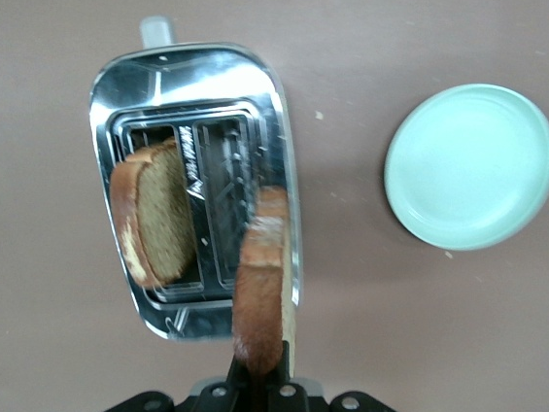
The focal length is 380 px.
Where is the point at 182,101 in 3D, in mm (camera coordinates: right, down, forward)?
(-68, -77, 283)

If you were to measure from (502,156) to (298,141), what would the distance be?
0.252m

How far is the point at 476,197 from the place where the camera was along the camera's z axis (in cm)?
46.9

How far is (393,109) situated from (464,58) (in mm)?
98

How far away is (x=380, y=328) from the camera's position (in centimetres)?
52.9

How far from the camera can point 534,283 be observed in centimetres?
50.1

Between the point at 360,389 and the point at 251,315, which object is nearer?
the point at 251,315

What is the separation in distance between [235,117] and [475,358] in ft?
1.646

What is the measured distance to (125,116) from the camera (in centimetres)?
28.8

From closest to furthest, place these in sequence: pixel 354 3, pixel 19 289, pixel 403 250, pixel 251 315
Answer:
1. pixel 251 315
2. pixel 354 3
3. pixel 403 250
4. pixel 19 289

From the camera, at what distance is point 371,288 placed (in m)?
0.514

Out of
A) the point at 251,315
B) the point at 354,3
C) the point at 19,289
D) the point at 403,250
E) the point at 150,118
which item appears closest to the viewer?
the point at 251,315

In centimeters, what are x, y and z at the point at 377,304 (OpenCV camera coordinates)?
(14.5, 13.9, 52.0)

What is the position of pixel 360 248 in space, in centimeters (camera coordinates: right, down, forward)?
(11.6, 5.7, 50.1)

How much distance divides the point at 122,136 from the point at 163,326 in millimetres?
167

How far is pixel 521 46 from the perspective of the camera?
429mm

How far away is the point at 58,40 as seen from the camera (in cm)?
45.2

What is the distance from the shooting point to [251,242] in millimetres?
159

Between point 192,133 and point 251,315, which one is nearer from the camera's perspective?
point 251,315

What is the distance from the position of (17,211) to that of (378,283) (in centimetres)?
49.7

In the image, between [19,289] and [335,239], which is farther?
[19,289]

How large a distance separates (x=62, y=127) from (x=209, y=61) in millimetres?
296

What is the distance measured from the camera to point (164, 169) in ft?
0.999
